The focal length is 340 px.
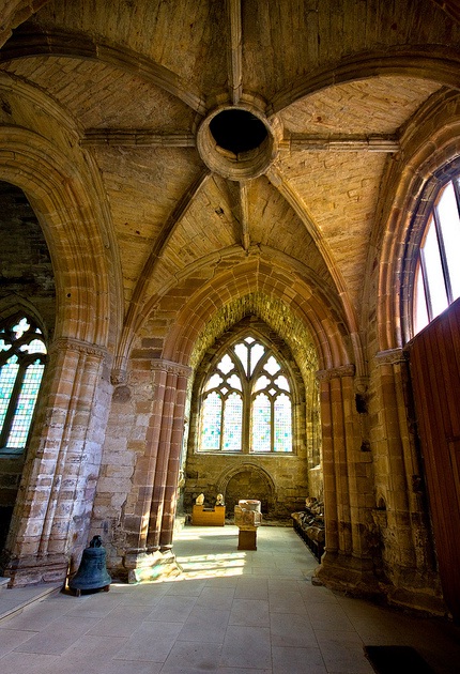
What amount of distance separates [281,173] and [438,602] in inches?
252

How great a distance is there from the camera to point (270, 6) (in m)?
3.91

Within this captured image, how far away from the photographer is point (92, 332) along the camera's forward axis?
598cm

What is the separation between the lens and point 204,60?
443cm

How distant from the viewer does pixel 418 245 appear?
555cm

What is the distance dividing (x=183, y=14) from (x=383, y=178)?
358 centimetres

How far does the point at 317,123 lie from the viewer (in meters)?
5.00

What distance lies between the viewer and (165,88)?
455 cm

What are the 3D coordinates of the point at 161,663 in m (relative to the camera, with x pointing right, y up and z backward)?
(-0.58, -2.77, -2.92)

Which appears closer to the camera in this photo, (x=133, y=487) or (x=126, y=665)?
(x=126, y=665)

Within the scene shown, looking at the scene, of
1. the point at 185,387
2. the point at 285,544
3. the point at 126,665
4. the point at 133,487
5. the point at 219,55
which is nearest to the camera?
the point at 126,665

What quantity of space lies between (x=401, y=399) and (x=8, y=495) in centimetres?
744

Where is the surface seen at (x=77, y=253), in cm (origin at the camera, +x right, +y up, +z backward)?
(-267, 147, -604)

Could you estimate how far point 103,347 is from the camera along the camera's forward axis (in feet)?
19.7

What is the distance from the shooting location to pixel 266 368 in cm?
1347

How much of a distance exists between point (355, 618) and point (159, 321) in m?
5.59

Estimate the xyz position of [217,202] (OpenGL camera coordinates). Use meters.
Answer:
(-0.23, 2.49, -6.39)

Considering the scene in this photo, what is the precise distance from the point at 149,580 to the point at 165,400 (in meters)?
2.84

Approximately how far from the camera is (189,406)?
12.4 metres

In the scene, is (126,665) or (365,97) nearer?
(126,665)

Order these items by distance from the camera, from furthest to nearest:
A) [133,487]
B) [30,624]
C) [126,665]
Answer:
1. [133,487]
2. [30,624]
3. [126,665]

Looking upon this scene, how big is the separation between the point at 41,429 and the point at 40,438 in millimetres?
130

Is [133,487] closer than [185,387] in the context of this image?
Yes
